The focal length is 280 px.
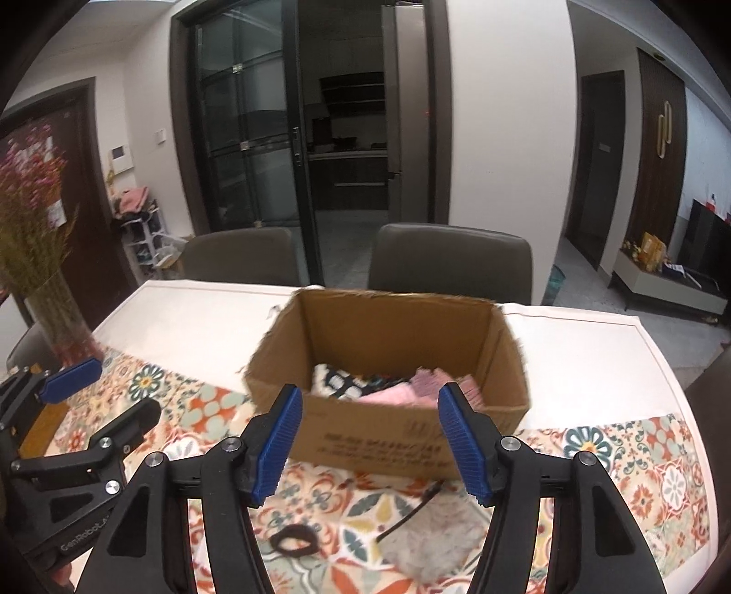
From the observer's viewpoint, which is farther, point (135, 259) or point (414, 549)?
point (135, 259)

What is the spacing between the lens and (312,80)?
2.41 metres

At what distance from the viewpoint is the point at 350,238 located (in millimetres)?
2710

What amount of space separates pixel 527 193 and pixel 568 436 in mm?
1157

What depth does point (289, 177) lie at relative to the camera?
1371 mm

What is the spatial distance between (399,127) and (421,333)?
4.373 feet

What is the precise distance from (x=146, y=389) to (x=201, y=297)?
29.5 centimetres

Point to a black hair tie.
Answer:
(297, 542)

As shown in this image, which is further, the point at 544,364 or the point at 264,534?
the point at 544,364

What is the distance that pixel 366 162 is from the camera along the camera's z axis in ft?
9.51

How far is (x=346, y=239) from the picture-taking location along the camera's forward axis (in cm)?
269.0

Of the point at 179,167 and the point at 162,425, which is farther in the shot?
the point at 179,167

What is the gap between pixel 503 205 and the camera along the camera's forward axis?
113.4cm

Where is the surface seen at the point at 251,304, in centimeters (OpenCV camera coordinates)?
(-25.8, -2.4, 57.6)

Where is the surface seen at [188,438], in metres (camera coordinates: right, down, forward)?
(-0.260, 0.177, 0.313)

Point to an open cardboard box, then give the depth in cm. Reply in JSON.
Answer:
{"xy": [389, 425], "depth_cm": 20.5}

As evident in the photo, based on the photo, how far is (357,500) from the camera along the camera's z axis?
0.856ft

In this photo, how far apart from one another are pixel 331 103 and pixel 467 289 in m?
3.30

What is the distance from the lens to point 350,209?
10.877 ft
